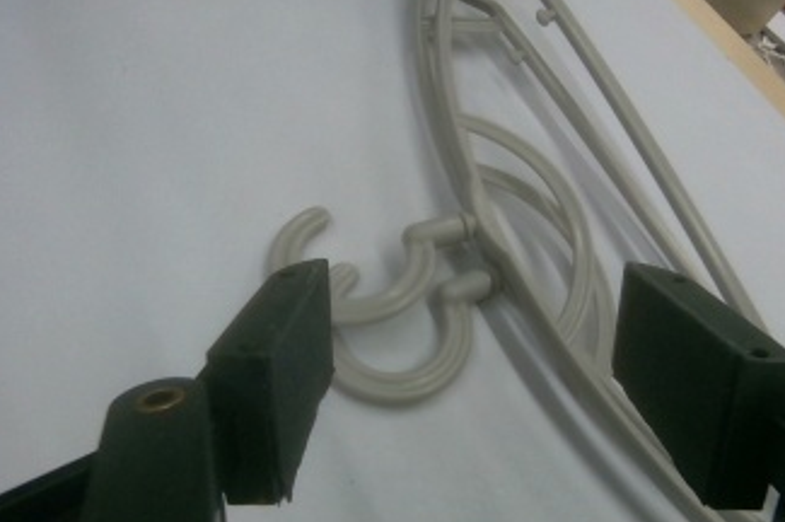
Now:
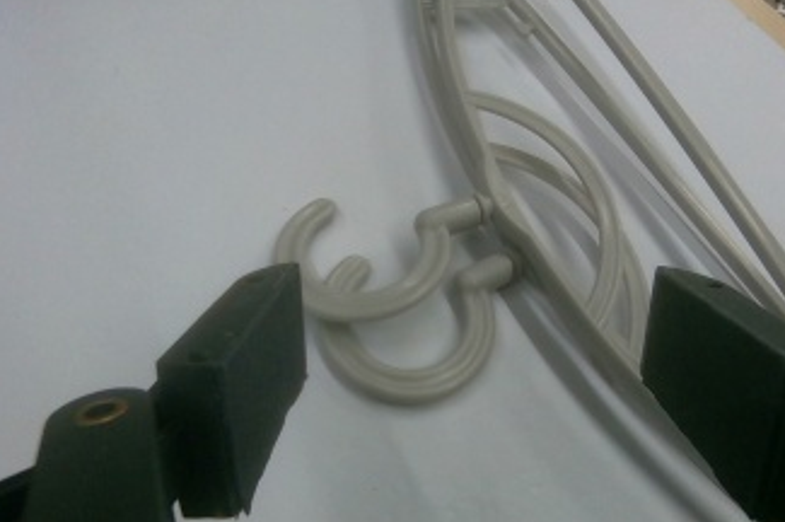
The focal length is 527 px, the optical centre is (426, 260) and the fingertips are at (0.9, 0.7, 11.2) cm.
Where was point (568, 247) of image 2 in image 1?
[544, 266]
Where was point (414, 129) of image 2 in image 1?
[406, 145]
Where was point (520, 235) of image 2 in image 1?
[500, 253]
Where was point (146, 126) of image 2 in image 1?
[151, 127]
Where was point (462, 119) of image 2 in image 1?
[453, 139]
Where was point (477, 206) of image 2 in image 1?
[461, 224]
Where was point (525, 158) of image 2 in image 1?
[509, 180]
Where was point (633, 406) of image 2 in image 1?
[593, 415]
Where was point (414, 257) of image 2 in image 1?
[400, 268]
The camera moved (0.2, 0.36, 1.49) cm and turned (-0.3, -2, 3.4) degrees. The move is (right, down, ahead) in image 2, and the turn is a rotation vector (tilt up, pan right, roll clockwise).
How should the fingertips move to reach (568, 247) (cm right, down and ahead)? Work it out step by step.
Same point in image 1: (544, 266)
Lens distortion: small
With the camera's turn undone = (544, 266) rotated by (0.3, 2, -3.4) degrees = (564, 256)
Parallax in y = 256 - 247 = 9 px, too small to triangulate
Depth by eye ≈ 23.4 cm
Right of the camera = (x - centre x) · depth / focal length = (568 - 426) · 23.4 / 527 = 6.3 cm
Down from the camera = (y - centre y) · depth / focal length = (247 - 260) · 23.4 / 527 = -0.6 cm
Offset = (right, down, depth) - fingertips = (6.3, -0.6, 23.4) - (0.9, 0.7, 11.2) = (5.4, -1.3, 12.2) cm
Between the fingers? no
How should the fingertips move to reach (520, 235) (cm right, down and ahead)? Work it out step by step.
Same point in image 1: (500, 253)
Lens distortion: small
With the camera's turn undone = (500, 253) rotated by (0.3, 2, -3.4) degrees = (518, 245)
Parallax in y = 245 - 235 = 10 px
Pixels from centre = 245 - 260 = -15 px
Depth = (focal length · move down - pixels from centre · move ahead) / parallax = (527 · 0.36 - (-15) · 1.49) / 10 = (189.72 - (-22.35)) / 10 = 212.07 / 10 = 21.2 cm
Right of the camera = (x - centre x) · depth / focal length = (520 - 426) · 21.2 / 527 = 3.8 cm
Down from the camera = (y - centre y) · depth / focal length = (235 - 260) · 21.2 / 527 = -1.0 cm
Offset = (right, down, depth) - fingertips = (3.8, -1.0, 21.2) - (0.9, 0.7, 11.2) = (2.9, -1.7, 10.0) cm
Between the fingers? no
